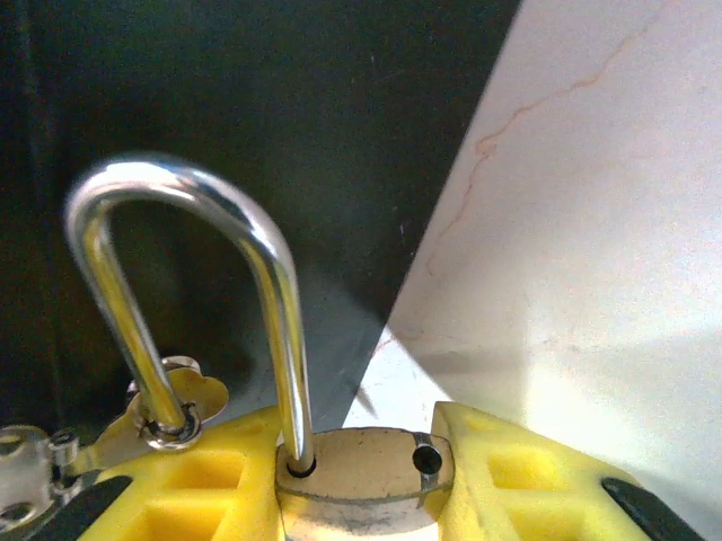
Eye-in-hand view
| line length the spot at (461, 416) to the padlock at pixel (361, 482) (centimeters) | 2.4 |
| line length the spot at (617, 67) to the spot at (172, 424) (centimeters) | 9.0 |
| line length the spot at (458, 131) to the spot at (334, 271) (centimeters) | 3.8 |
